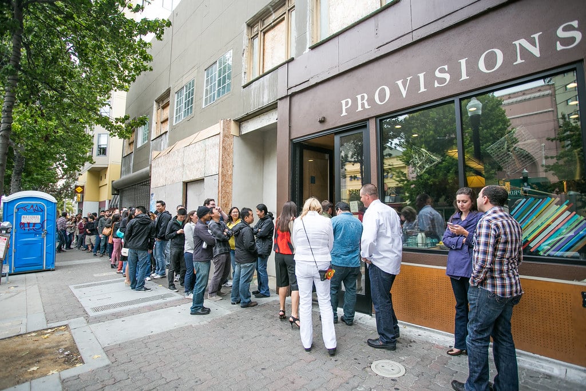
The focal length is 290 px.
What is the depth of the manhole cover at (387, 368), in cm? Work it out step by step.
Opposite edges: (370, 364), (405, 372)
Physical size ≈ 40.6 cm
Size in pixels = √((405 − 370)² + (372 − 364)²) = 36 px
Depth = focal length × physical size ÷ size in pixels = 290 × 40.6 ÷ 36 = 327.1 cm
